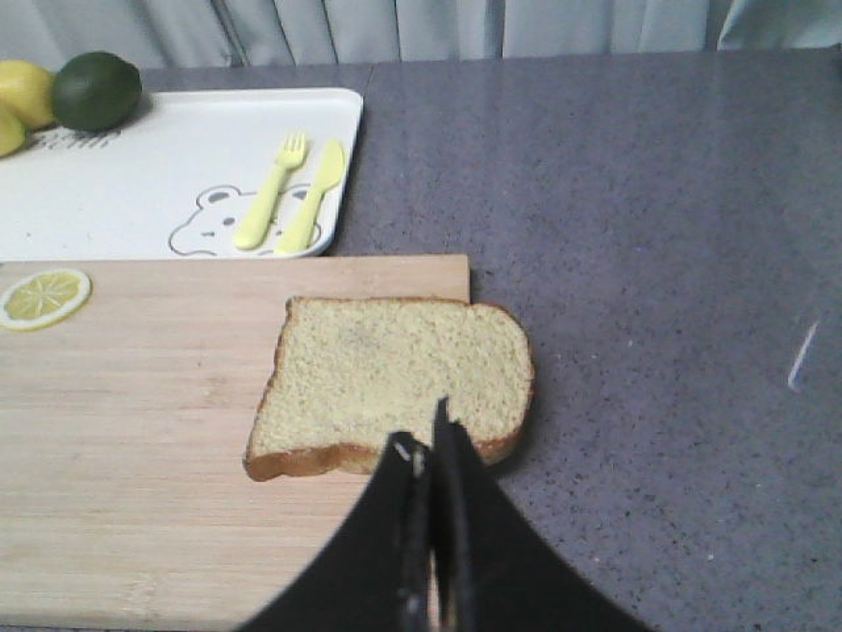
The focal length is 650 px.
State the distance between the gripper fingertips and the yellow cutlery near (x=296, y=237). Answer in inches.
15.0
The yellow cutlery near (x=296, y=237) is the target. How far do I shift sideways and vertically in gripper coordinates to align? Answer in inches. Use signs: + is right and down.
[-3.7, 2.1]
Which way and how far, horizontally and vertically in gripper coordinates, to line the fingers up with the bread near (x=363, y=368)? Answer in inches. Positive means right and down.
[-1.3, 3.4]
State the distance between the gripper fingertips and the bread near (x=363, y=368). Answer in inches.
9.3
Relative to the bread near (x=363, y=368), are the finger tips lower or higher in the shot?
lower
